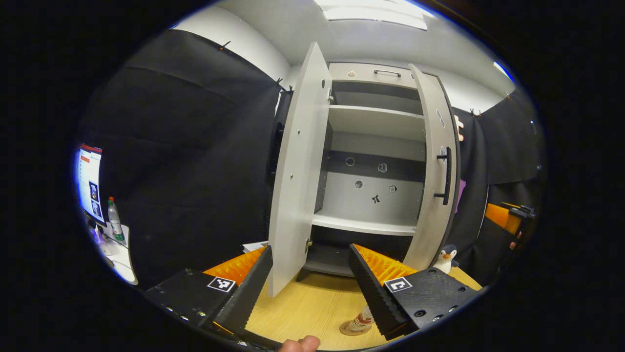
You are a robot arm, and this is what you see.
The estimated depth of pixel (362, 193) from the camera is 0.699 m.
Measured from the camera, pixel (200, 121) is 0.623 m away.
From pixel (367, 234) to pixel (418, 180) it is 0.383 m.
